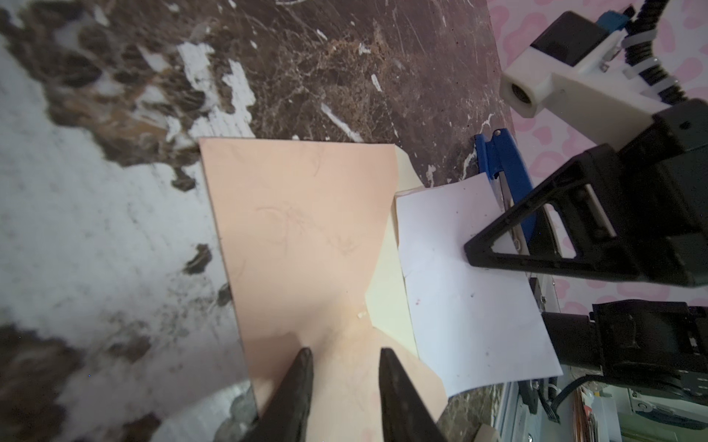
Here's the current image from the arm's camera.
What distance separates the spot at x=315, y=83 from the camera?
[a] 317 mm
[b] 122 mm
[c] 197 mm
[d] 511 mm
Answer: b
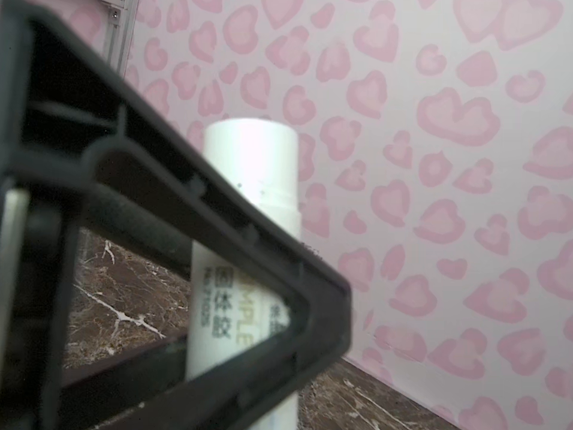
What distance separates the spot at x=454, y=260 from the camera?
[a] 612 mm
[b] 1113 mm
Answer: a
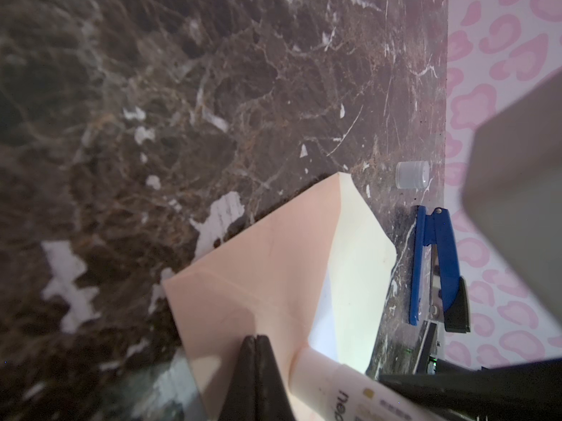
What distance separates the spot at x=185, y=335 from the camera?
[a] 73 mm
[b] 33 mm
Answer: a
